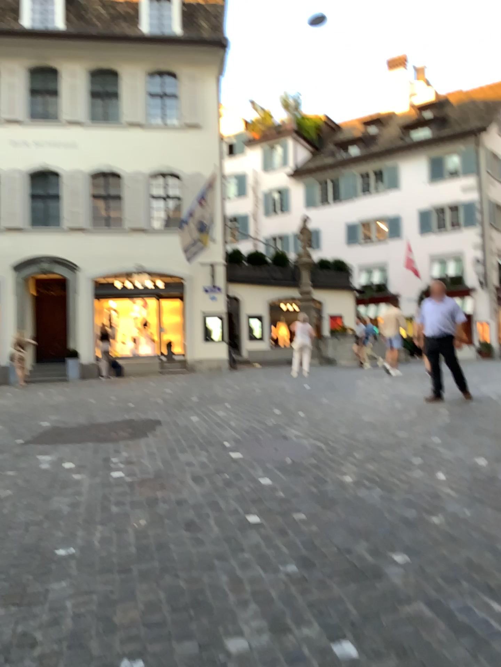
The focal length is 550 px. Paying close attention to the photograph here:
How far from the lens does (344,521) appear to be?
12.0ft

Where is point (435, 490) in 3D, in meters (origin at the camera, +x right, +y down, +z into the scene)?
(1.44, 1.27, 4.24)

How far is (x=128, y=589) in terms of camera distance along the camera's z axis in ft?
8.99

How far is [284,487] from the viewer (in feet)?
14.4

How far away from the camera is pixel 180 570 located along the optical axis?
2.94 metres

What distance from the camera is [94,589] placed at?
2742mm

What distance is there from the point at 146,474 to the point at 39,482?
89cm

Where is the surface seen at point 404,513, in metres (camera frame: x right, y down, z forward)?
(1.07, 1.30, 3.79)

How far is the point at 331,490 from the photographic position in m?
4.30

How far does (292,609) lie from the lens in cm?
256

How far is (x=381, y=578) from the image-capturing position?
2.87m

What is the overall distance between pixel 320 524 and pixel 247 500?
0.67 metres

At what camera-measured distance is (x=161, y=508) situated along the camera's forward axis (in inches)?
155

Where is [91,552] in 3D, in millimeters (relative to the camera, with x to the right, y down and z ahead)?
(-918, 1315, 3180)
